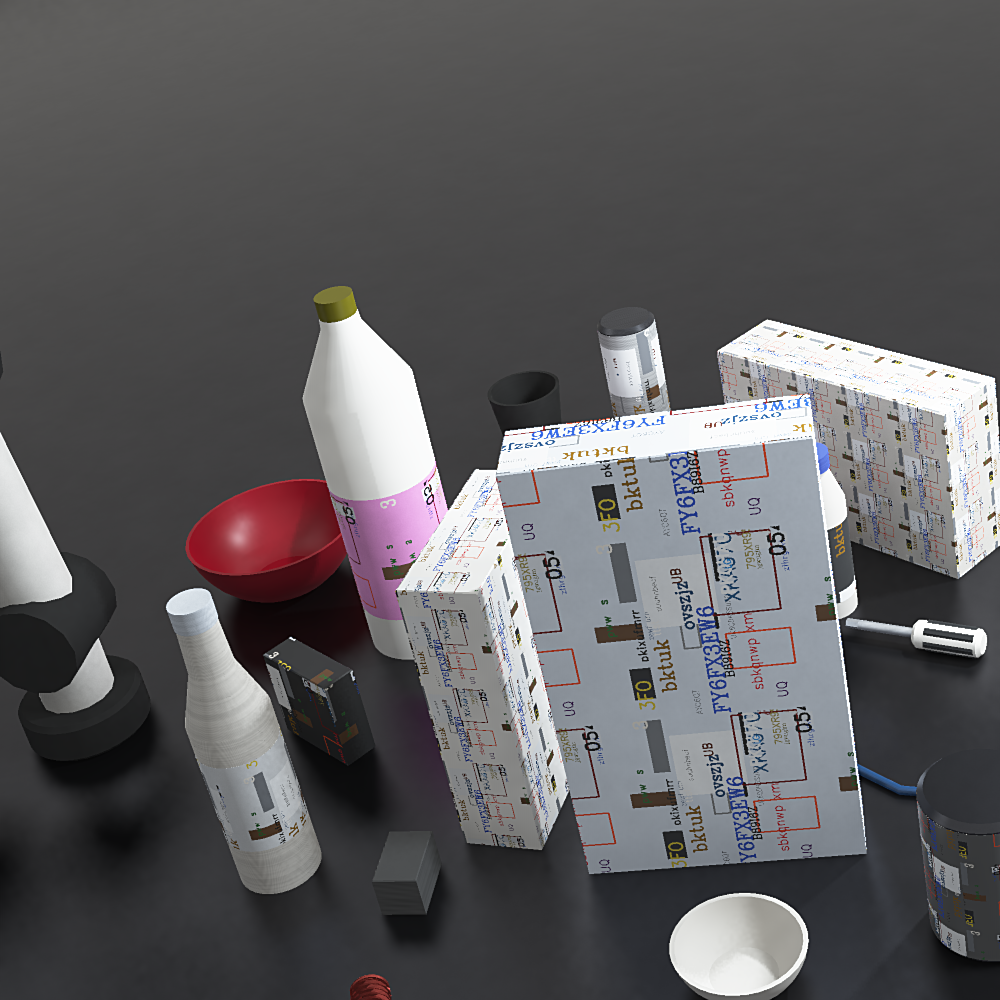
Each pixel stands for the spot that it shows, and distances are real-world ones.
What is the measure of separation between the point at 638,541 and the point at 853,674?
34.3cm

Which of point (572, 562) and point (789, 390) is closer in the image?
point (572, 562)

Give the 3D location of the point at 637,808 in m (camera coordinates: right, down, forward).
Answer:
(0.090, 0.202, 1.169)

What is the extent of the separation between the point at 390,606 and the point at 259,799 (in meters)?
0.267

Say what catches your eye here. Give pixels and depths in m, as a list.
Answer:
- screwdriver [933,636]: 1.321 m

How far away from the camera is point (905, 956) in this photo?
1.087 m

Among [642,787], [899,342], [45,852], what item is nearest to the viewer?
[642,787]

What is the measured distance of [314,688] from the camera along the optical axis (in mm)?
1335

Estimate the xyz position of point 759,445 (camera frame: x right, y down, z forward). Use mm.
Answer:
(148, -31, 1016)

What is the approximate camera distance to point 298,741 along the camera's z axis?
139.9 cm

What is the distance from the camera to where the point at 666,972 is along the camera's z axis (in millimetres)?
1116

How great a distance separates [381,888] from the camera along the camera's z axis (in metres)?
1.197

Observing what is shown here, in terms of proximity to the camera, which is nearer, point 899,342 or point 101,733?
point 101,733

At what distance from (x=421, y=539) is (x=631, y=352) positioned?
12.38 inches

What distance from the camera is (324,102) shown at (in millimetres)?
2834

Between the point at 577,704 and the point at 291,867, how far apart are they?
26.0cm

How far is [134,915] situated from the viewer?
1263 millimetres

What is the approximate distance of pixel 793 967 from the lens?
105.8cm
